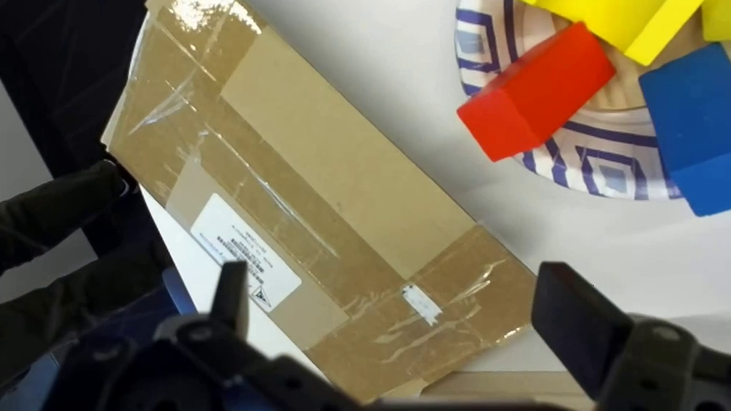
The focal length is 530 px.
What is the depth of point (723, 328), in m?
0.269
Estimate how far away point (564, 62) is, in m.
0.218
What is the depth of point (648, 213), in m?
0.264
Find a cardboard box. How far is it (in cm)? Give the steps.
Location: (325, 183)
Edge pixels: (137, 45), (466, 359)
Span in the image = √((466 − 137)² + (359 − 45)²) = 455 px
Physical span ≈ 24.7 cm
Depth = focal length × physical span ÷ span in the image = 530 × 24.7 ÷ 455 = 28.8 cm
